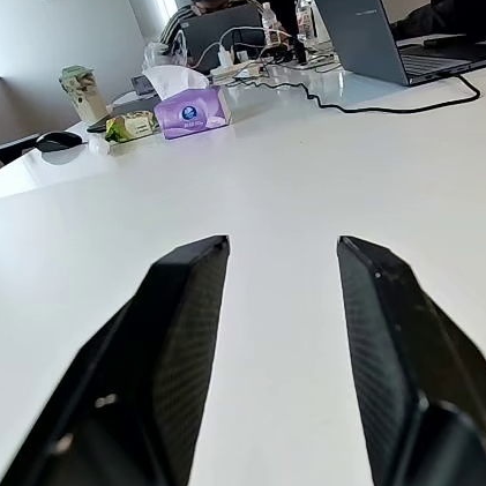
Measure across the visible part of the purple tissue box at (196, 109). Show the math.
Real span ≈ 12.7 cm
Edges: (159, 119), (225, 103)
Span in pixels = sqrt((225 - 159)^2 + (119 - 103)^2) = 68 px
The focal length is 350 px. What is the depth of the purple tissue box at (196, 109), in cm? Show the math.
Distance = focal length * real span / span in pixels = 350 * 12.7 / 68 = 65.4 cm
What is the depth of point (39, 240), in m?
0.381
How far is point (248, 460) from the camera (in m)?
0.144
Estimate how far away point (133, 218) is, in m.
0.383
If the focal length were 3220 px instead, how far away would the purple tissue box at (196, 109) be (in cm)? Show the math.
Distance = focal length * real span / span in pixels = 3220 * 12.7 / 68 = 601.4 cm
